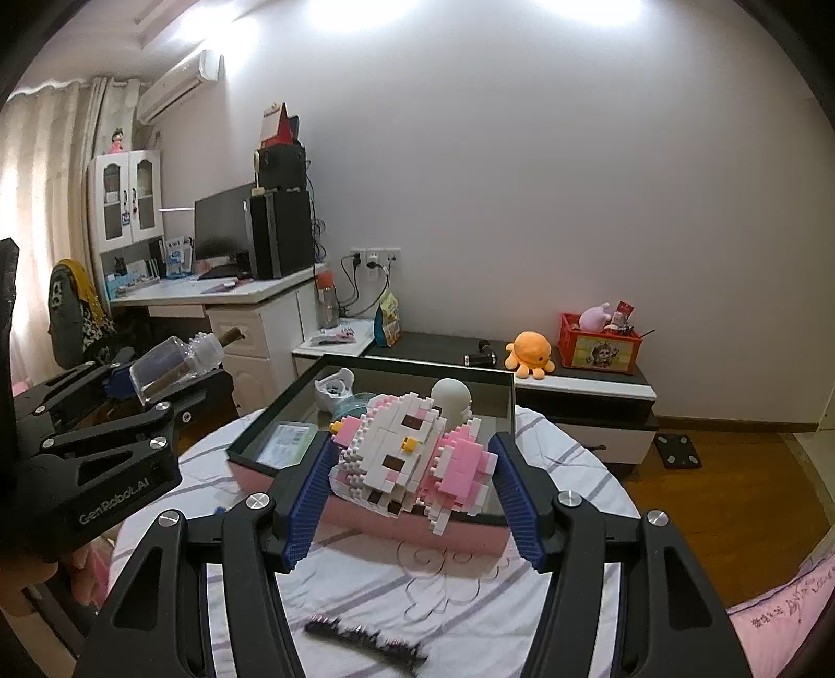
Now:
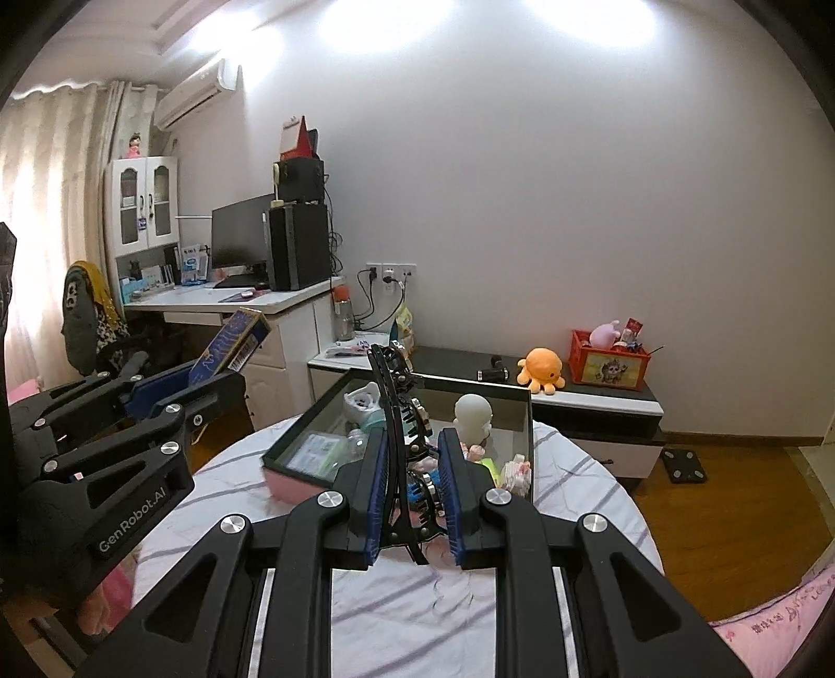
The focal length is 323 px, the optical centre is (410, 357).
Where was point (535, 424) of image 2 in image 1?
[519, 409]
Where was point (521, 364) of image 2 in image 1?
[509, 348]
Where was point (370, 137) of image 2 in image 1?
[352, 122]
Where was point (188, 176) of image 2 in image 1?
[170, 169]
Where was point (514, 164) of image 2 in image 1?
[500, 145]
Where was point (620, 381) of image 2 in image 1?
[610, 365]
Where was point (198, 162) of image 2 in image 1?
[181, 154]
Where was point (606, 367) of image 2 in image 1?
[596, 351]
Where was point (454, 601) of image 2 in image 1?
[428, 605]
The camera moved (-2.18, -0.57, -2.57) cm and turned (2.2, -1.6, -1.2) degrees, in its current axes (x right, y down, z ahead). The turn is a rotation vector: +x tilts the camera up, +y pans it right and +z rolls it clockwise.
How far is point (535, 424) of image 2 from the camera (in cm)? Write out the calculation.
Match in image 1: (519, 409)
Lens distortion: too large to triangulate
Depth ~ 44.3 cm
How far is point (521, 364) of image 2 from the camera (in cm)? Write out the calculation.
Match in image 1: (509, 348)
Lens distortion: small
With the camera's turn undone = (509, 348) rotated by (-2.2, 1.6, 1.2) degrees = (519, 363)
Disparity in x = 519 - 521 = -2 px, too small to triangulate
Depth ~ 122.1 cm
